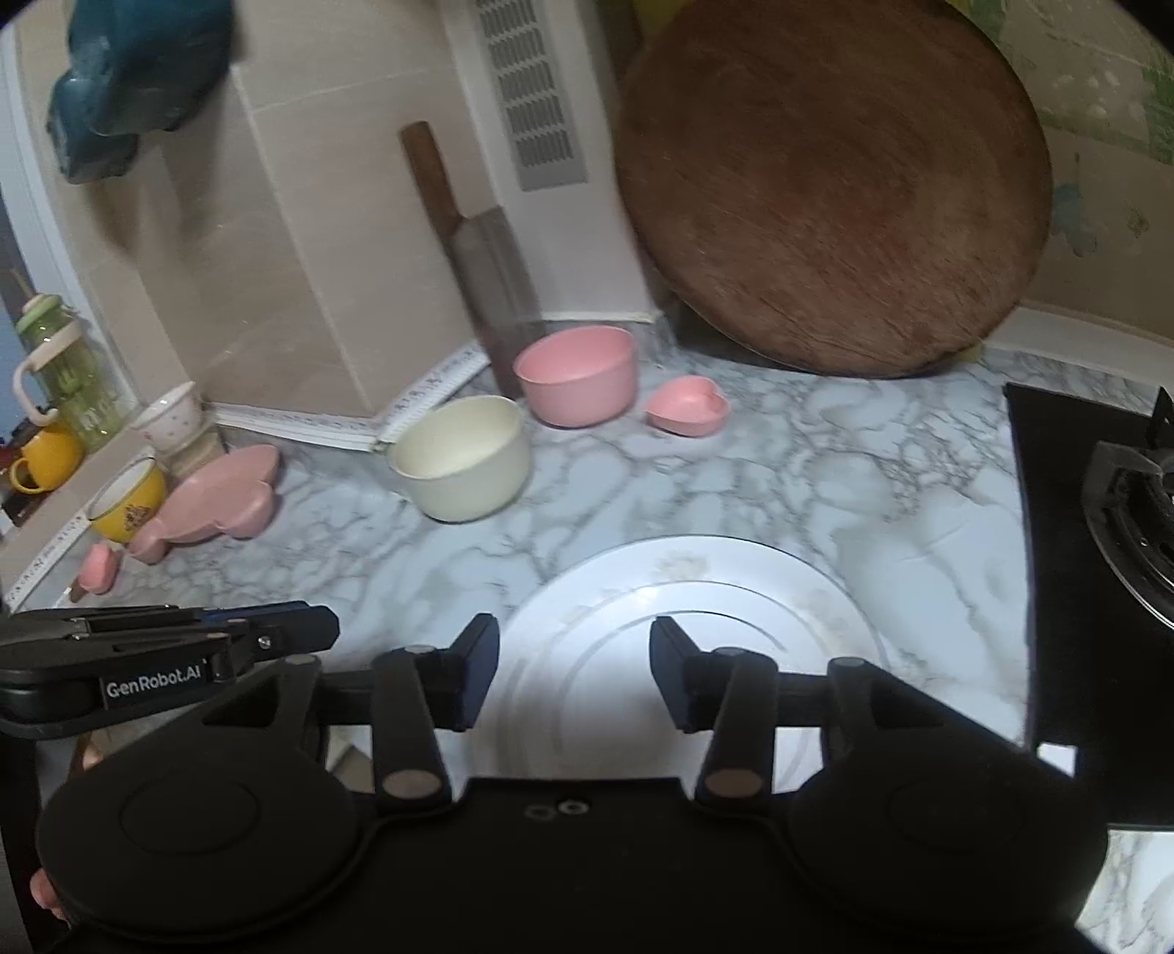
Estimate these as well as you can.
which is nearer, the cream bowl at 458,481 or the small pink peach-shaped bowl at 687,405
the cream bowl

Compute the norm of the vector from the pink mouse-shaped divided plate at 226,494 to the small pink peach-shaped bowl at 687,405. [cm]
53.6 centimetres

Could a parallel gripper set to 10 centimetres close around the small pink peach-shaped bowl at 687,405?
yes

Tell me how wide the cream bowl at 458,481 is. [cm]
10.1 centimetres

